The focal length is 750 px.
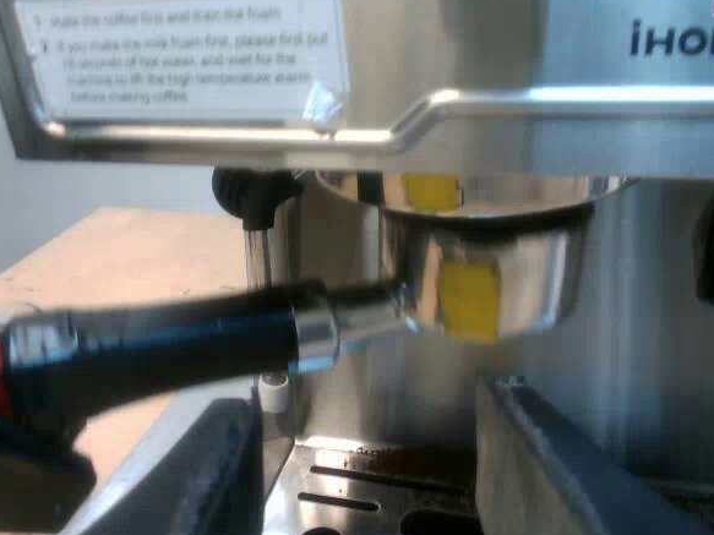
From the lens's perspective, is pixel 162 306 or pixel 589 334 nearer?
pixel 162 306

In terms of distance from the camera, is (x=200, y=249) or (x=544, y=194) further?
(x=200, y=249)

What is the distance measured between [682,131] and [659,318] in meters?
0.150

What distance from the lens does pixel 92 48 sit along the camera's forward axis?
0.520 feet

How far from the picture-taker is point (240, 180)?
0.903ft

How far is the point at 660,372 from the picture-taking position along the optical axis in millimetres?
278

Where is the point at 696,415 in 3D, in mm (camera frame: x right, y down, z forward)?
(128, 56, 282)

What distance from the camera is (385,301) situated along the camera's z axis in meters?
0.217

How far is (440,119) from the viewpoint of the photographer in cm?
14.6

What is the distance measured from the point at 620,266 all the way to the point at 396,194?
0.411ft

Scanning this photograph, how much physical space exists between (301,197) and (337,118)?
0.437 feet

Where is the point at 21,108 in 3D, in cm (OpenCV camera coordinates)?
(-7.4, -3.5, 16.8)

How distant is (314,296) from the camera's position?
0.690ft

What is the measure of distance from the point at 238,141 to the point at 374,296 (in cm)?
7.4

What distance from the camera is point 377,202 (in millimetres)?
180

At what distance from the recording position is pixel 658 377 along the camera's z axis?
28.0cm
